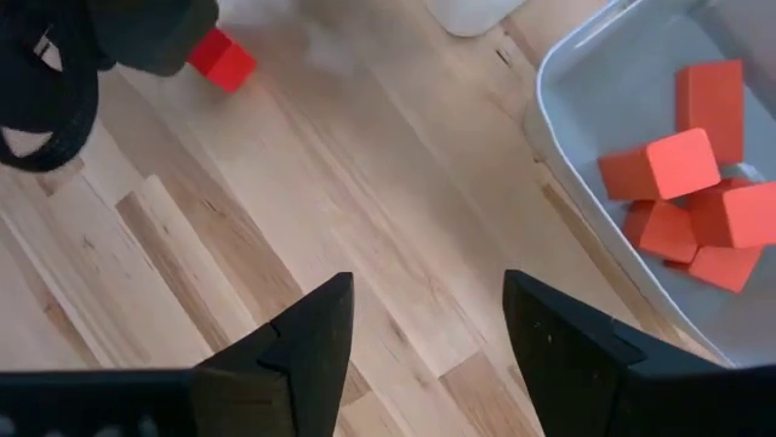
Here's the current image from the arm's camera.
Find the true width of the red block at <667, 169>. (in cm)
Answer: The red block at <667, 169> is roughly 2.9 centimetres across.
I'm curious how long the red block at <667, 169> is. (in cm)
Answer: Tip to tip, the red block at <667, 169> measures about 6.2 centimetres.
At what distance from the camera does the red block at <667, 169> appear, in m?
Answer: The depth of the red block at <667, 169> is 0.196 metres.
